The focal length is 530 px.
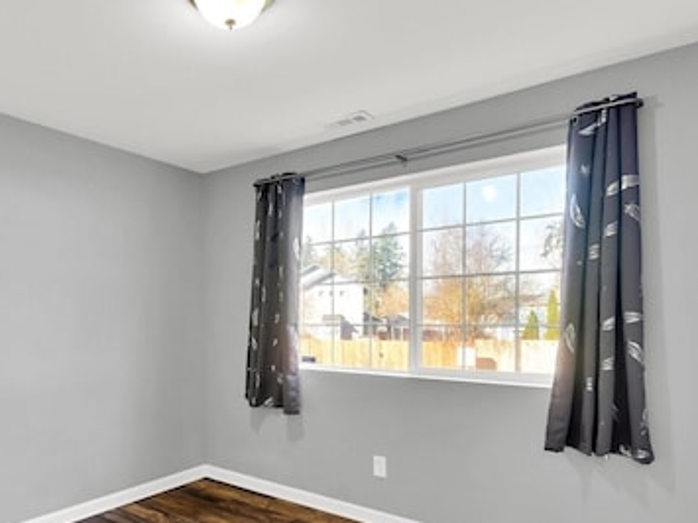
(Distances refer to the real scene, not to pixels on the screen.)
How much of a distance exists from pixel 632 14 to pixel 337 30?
1141mm

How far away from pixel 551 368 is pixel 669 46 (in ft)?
5.06

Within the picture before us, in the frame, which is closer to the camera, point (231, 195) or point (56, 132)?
point (56, 132)

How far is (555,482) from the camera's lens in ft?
9.22

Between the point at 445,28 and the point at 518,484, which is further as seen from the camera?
the point at 518,484

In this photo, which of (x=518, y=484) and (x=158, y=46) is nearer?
(x=158, y=46)

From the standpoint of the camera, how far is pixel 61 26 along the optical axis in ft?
6.88

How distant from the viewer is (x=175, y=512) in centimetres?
326

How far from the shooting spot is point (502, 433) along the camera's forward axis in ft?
9.73

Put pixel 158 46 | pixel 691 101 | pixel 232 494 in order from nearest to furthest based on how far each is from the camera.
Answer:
pixel 158 46
pixel 691 101
pixel 232 494

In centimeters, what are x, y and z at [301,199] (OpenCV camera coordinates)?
(-36, -42, 377)

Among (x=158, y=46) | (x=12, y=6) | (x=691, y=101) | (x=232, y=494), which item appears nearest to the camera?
(x=12, y=6)

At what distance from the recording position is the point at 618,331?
2.69m

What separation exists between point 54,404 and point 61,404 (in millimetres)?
57

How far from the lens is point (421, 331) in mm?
3355

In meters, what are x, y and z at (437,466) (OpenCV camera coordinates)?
(0.48, 1.19, 3.12)

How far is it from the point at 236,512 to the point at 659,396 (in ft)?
7.99

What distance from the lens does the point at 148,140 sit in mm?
3476

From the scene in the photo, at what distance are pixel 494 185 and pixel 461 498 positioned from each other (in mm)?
1746

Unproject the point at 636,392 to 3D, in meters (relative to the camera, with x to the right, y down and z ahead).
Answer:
(1.23, 0.60, 2.61)

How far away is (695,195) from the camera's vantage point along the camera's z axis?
8.80ft

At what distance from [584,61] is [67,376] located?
328 cm

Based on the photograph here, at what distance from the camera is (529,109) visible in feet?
10.1
